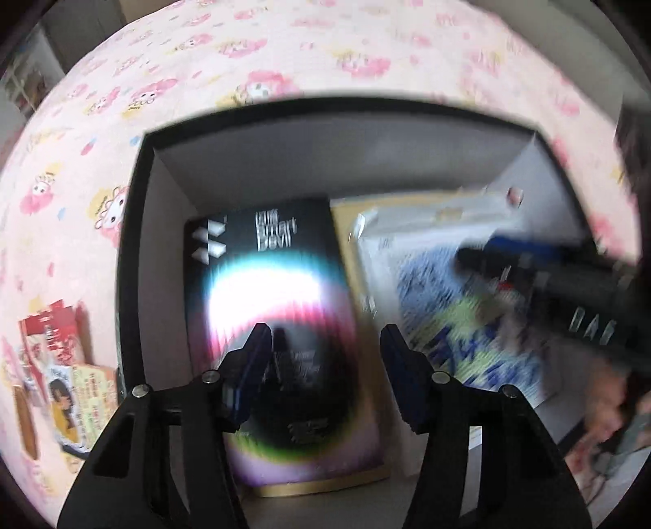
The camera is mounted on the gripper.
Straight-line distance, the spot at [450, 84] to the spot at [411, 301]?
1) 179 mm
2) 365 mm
2) 365 mm
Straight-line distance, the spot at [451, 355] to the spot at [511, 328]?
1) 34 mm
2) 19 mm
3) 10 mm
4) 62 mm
4) 62 mm
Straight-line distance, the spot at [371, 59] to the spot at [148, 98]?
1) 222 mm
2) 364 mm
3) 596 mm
2) 364 mm
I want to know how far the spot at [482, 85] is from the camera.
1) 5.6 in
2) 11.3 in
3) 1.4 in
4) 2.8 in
2) 11.3 in
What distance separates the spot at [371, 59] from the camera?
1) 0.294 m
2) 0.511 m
1) 0.294 m
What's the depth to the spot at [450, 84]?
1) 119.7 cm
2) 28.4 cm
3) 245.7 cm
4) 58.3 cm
2) 28.4 cm
